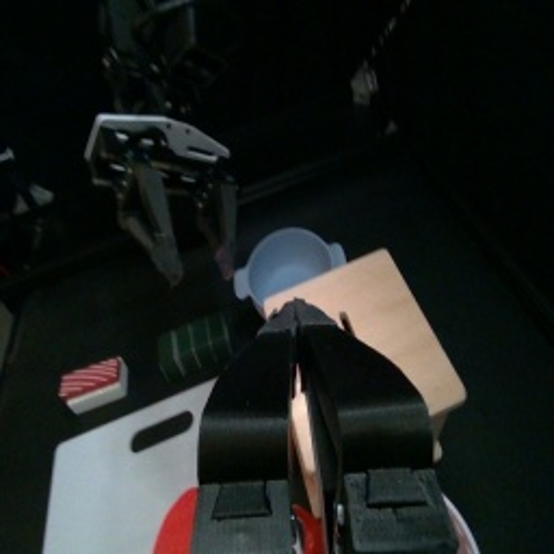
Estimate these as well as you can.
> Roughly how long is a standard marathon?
About 42 kilometres, or 26 miles.
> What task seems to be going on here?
Robot arms seem to be handling kitchen-style items on a dark surface, though the exact goal isn't clear.
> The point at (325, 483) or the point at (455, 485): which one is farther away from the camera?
point at (455, 485)
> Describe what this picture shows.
A black gripper reaches over a dark surface holding a white board with a slot, a light wooden board, a bowl with two handles, a red and white striped block and a dark green block, with another robot arm in the background.
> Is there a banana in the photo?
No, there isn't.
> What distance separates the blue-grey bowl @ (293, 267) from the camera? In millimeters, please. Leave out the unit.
521
